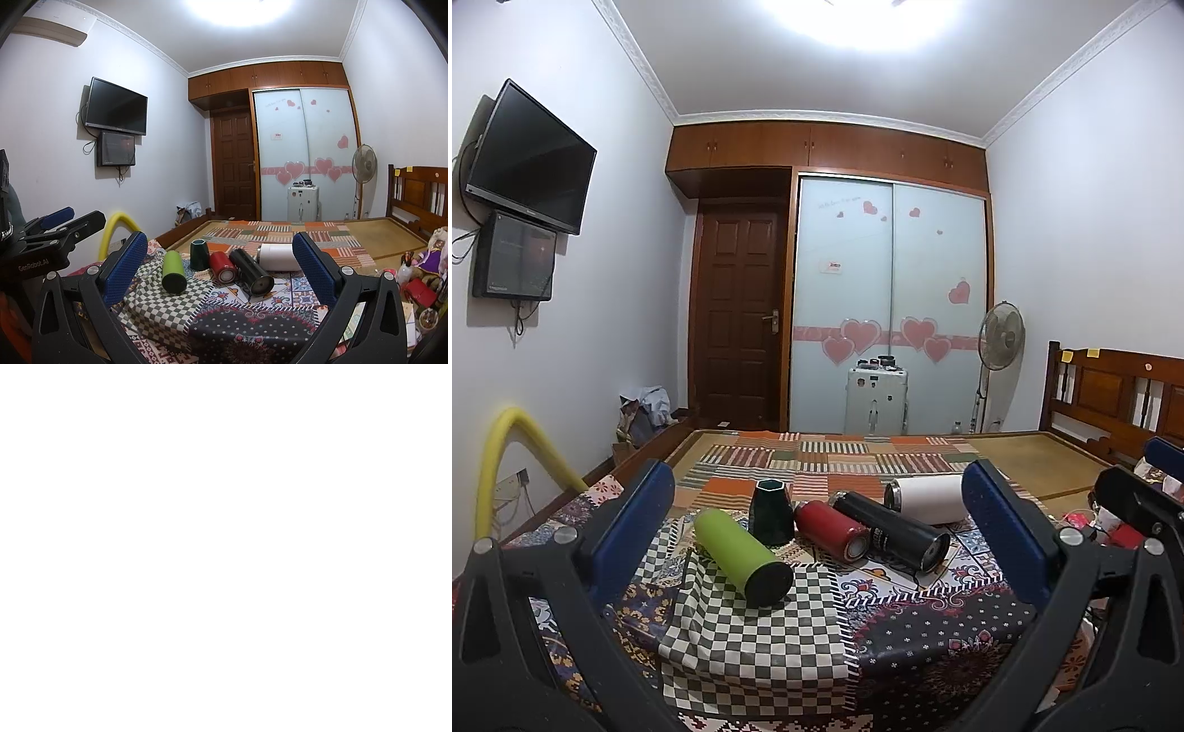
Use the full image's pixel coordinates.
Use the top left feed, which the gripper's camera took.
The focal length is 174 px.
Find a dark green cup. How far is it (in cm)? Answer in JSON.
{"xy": [199, 253], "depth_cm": 51.5}
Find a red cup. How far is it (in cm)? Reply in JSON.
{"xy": [223, 267], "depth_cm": 42.4}
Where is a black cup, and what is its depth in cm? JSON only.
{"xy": [252, 271], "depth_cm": 38.0}
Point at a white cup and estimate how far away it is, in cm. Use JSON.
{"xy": [277, 256], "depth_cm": 44.1}
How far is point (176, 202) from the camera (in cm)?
230.4
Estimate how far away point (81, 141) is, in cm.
100.3
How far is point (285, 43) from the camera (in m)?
1.596
